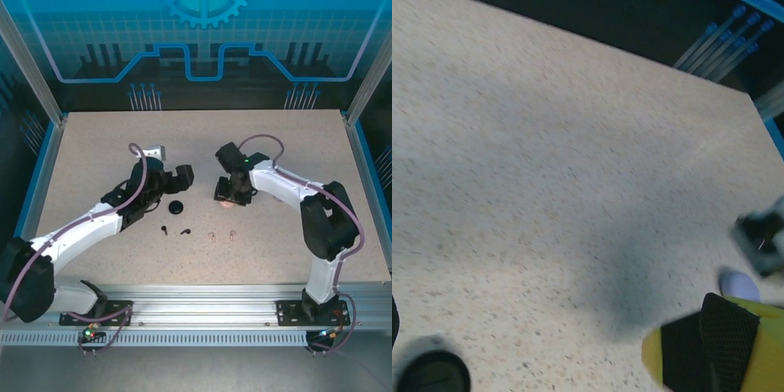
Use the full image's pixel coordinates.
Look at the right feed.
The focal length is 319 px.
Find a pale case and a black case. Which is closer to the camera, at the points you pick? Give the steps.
Pale case: pixel (740, 284), depth ≈ 37.3 cm
Black case: pixel (432, 377), depth ≈ 20.7 cm
Compare the depths: 20.7 < 37.3
Closer to the camera: black case
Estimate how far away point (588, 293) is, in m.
0.305
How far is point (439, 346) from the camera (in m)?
0.233
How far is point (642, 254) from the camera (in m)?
0.356
